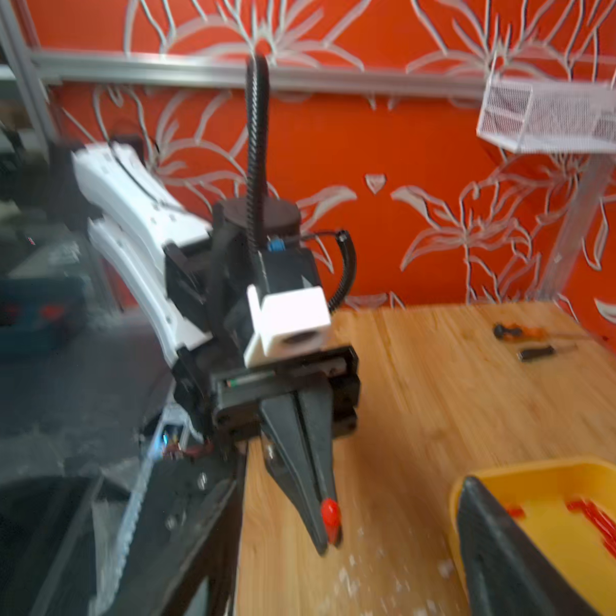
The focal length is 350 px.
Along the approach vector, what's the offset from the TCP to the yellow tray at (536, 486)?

9.0 inches.

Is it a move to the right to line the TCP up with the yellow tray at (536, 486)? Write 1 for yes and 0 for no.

1

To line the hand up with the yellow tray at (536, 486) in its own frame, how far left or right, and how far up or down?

Right 9.1 inches; down 11.8 inches.

